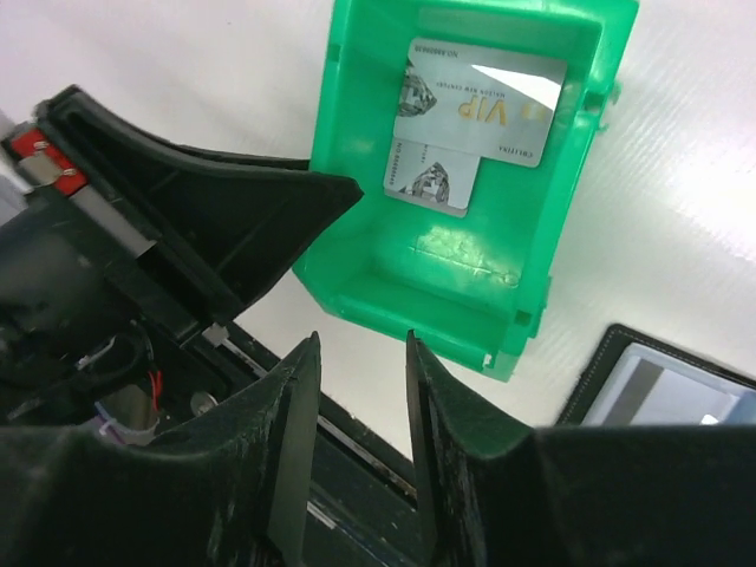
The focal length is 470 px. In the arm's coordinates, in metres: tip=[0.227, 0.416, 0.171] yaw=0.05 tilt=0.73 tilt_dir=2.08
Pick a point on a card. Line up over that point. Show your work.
Card: pixel (478, 100)
Spot straight below the gripper: (460, 266)
Error right in the picture ≈ 0.009 m
Error up in the picture ≈ 0.094 m
Picture right, in the arm's axes = (cos(yaw), sin(yaw)) = (cos(0.05), sin(0.05)) = (0.999, 0.050)
Picture up, in the arm's axes = (-sin(yaw), cos(yaw)) = (-0.050, 0.999)
Move = error right · picture right + error up · picture up = 0.009 · (0.999, 0.050) + 0.094 · (-0.050, 0.999) = (0.004, 0.094) m
New position = tip + move = (0.227, 0.416) + (0.004, 0.094) = (0.231, 0.510) m
Distance to move = √(0.004² + 0.094²) = 0.094 m
Lined up before moving (within 0.02 m)? 0.094 ≥ 0.02, so no
